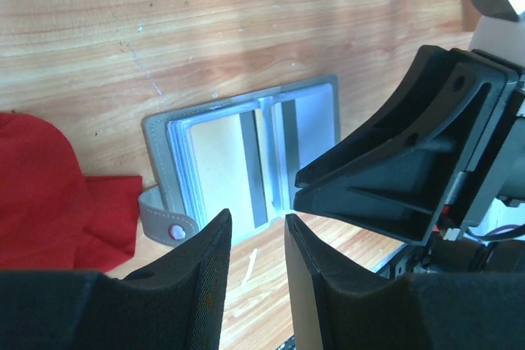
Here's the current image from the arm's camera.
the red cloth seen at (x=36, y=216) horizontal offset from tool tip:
0.10 meters to the left
